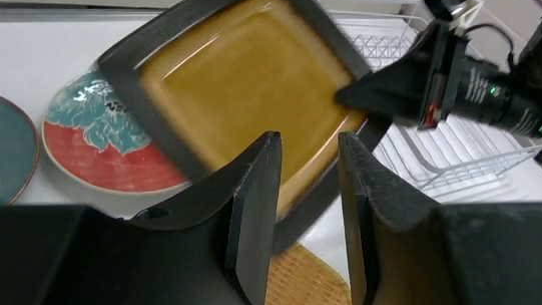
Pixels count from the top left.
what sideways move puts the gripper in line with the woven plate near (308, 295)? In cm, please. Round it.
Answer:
Left 1 cm
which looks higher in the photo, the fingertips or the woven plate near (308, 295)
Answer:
The fingertips
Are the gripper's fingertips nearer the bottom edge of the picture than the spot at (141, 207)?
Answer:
No
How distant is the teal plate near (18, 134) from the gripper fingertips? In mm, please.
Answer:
426 mm
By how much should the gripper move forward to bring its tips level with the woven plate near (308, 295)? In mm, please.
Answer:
16 mm
